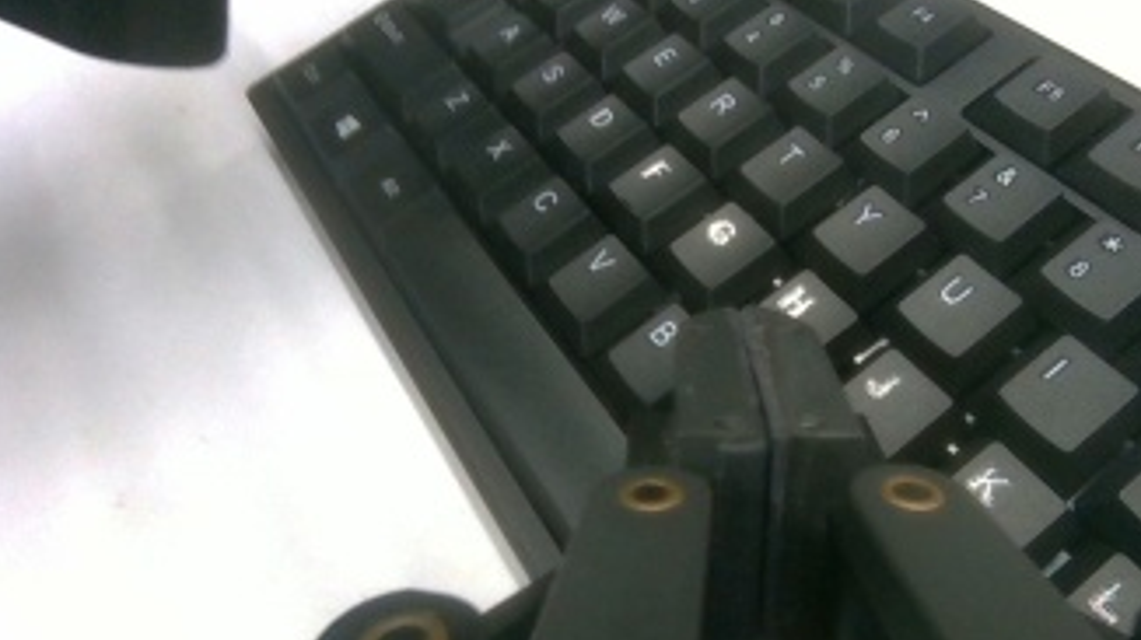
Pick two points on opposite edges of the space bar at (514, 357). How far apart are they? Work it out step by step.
True size ≈ 1.7 cm
Edge pixels: (462, 392), (547, 336)
Size in pixels = √((547 - 462)² + (392 - 336)²) = 102 px
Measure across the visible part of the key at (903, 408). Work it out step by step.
True size ≈ 1.4 cm
Edge pixels: (872, 362), (927, 443)
Size in pixels = √((927 - 872)² + (443 - 362)²) = 98 px
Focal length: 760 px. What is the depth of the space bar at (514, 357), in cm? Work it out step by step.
Distance = focal length · true size / size in pixels = 760 · 1.7 / 102 = 12.7 cm
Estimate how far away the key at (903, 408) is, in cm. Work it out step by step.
Distance = focal length · true size / size in pixels = 760 · 1.4 / 98 = 10.9 cm
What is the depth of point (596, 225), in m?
0.14
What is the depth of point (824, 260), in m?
0.12
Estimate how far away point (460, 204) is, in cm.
15.1
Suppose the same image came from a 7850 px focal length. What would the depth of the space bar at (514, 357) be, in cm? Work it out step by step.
Distance = focal length · true size / size in pixels = 7850 · 1.7 / 102 = 130.8 cm
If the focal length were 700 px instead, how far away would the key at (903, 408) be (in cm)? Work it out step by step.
Distance = focal length · true size / size in pixels = 700 · 1.4 / 98 = 10.0 cm
